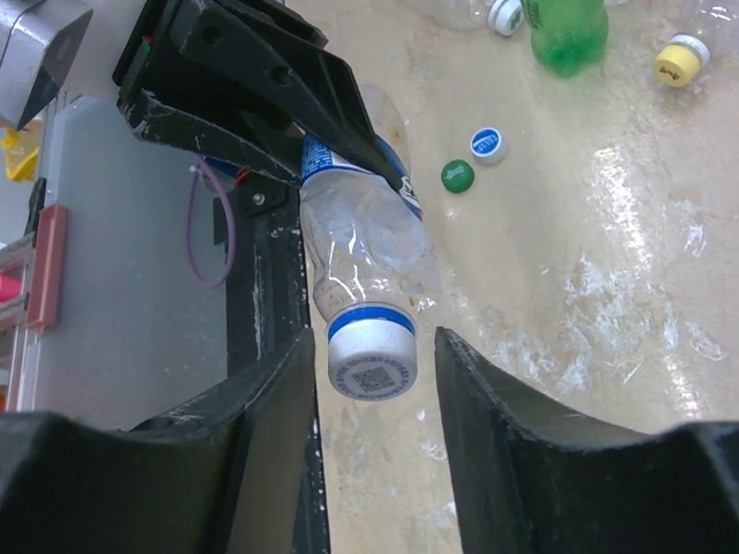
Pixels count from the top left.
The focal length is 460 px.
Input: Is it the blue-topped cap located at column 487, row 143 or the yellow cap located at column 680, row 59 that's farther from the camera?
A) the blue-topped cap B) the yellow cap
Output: A
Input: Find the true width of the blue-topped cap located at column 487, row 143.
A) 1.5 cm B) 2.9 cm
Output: B
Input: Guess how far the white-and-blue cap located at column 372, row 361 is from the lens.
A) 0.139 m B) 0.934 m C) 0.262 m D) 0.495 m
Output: A
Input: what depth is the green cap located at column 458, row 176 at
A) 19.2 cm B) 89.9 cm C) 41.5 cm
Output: C
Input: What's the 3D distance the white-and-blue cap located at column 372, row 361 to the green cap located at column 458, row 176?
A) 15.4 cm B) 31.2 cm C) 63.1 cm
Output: B
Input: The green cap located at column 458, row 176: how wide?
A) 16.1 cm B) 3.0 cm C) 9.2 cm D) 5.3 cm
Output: B
